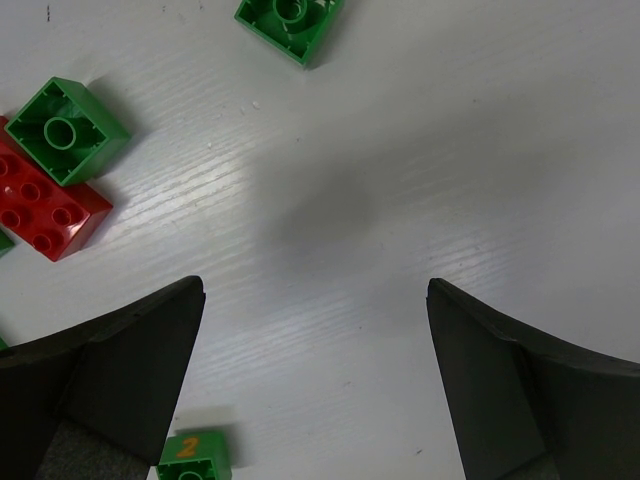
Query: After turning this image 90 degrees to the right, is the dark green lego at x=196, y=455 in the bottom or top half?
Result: top
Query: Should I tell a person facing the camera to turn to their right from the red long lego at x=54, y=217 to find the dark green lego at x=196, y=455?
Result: no
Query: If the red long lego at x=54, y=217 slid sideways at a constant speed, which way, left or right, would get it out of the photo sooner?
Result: left
